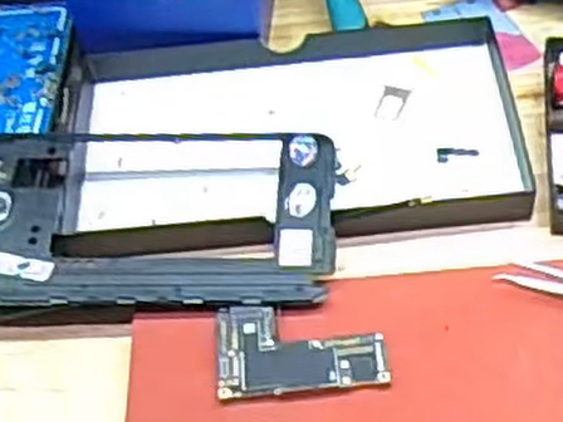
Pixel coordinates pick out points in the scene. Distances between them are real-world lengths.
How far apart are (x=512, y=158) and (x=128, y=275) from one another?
15.5 centimetres

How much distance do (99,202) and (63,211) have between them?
0.021m

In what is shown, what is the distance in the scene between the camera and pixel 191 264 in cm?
34.3

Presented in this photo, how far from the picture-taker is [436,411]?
303 millimetres

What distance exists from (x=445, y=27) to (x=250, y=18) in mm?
85

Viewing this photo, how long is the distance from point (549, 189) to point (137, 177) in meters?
0.162

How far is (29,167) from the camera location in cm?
37.4

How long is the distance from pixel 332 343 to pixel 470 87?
0.465ft

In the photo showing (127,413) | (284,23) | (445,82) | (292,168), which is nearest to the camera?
(127,413)

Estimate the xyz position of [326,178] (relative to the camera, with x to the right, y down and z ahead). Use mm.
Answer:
(17, -12, 361)

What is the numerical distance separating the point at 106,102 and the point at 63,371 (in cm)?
13.5

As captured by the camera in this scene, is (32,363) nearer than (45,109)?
Yes

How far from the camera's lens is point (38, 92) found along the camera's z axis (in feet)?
1.405

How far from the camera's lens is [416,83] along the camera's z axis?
0.410 m

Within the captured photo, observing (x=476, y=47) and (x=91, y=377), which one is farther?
(x=476, y=47)

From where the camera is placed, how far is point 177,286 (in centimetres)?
33.9

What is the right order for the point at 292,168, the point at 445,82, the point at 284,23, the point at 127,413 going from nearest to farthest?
the point at 127,413
the point at 292,168
the point at 445,82
the point at 284,23

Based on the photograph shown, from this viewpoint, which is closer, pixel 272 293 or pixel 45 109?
pixel 272 293

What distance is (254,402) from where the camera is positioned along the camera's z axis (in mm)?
314

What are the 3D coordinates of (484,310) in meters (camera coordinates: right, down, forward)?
(0.069, 0.034, 0.326)

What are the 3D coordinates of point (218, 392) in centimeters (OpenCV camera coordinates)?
(-2.1, 5.9, 31.6)

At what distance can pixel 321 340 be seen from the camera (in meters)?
0.323

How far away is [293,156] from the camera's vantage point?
0.367 metres
